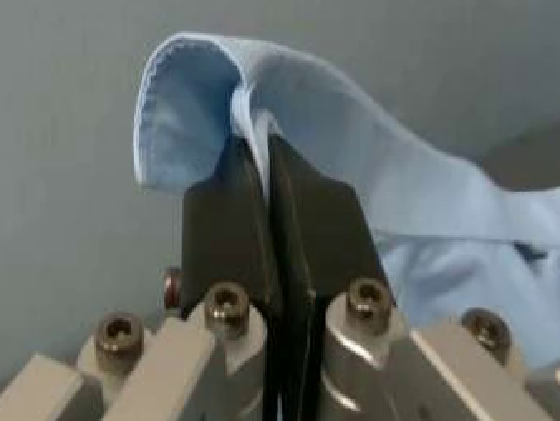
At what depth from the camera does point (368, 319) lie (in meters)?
0.089

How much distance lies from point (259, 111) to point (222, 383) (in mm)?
63

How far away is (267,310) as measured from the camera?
0.095m

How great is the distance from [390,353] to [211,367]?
2.7 cm

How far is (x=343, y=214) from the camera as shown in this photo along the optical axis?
11.1 cm

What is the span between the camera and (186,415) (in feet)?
0.232

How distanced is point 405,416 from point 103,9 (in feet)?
1.400

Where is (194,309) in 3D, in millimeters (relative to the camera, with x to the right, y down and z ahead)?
(-15, 12, 89)

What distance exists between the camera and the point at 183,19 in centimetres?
47.3

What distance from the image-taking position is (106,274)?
1.747 feet

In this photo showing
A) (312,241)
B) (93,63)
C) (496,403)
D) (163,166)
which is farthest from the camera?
(93,63)

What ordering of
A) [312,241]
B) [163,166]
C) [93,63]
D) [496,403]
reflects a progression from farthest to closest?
1. [93,63]
2. [163,166]
3. [312,241]
4. [496,403]

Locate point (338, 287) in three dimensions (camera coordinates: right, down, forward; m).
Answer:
(0.010, 0.010, 0.095)

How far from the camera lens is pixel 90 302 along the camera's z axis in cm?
53.6

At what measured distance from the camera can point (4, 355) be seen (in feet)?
1.708

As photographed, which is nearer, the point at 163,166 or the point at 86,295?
the point at 163,166

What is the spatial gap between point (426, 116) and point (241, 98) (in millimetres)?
516

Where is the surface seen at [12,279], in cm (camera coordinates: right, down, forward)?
(-26.1, 5.1, 49.6)

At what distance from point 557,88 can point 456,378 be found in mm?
679

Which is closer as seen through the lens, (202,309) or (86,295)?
(202,309)

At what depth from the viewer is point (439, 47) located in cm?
58.9

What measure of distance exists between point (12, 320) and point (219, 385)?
0.506 meters

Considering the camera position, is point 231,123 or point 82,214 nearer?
point 231,123
